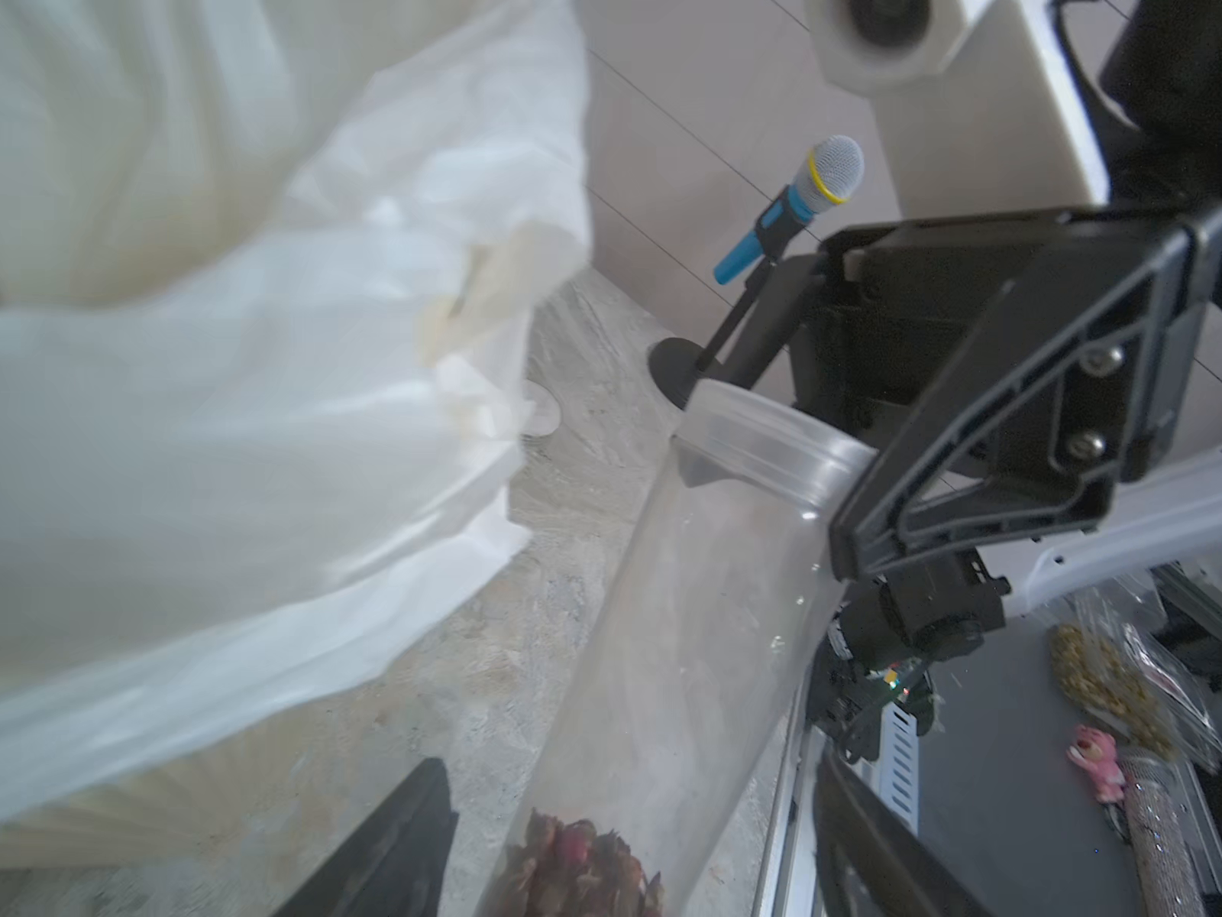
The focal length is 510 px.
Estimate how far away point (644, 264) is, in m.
0.715
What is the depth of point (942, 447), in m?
0.118
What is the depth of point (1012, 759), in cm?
51.9
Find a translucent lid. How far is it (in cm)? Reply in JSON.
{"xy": [771, 444], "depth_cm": 12.0}
